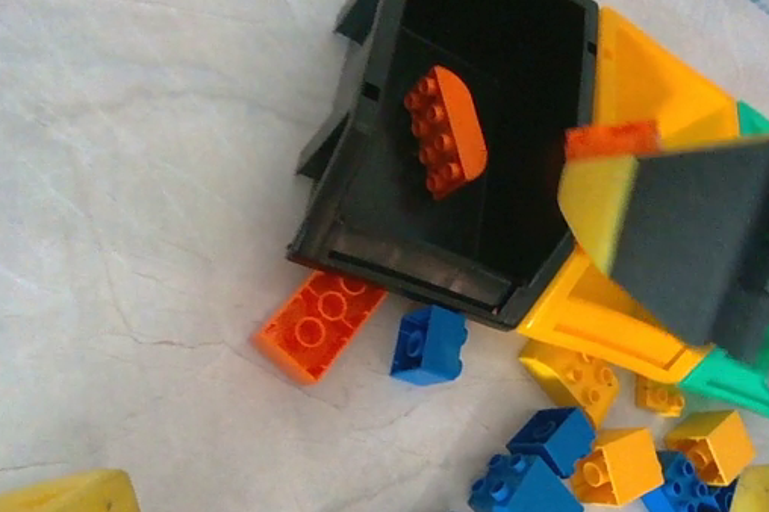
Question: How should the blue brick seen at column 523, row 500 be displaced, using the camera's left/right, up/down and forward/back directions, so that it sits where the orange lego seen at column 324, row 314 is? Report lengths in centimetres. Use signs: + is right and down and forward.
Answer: [-9, -9, -2]

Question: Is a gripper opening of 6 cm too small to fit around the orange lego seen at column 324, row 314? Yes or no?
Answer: no

